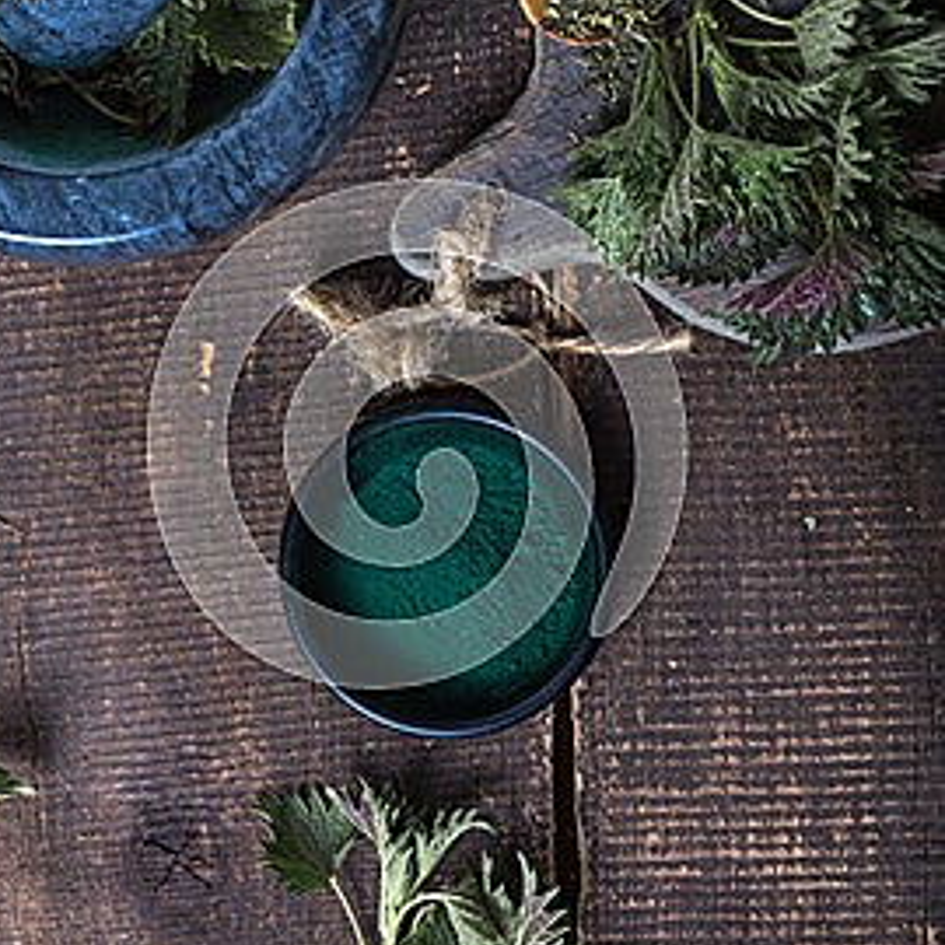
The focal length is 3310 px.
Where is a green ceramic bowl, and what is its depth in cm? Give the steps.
Position in the image: (442, 572)
Opposite edges: (372, 418), (512, 722)
Size in pixels = sqrt((512 - 372)**2 + (722 - 418)**2) = 335 px
Physical size ~ 9.0 cm
Distance from the camera = focal length * physical size / size in pixels = 3310 * 9.0 / 335 = 88.9 cm
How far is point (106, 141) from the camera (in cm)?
80.8
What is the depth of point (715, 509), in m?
0.891
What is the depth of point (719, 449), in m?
0.891
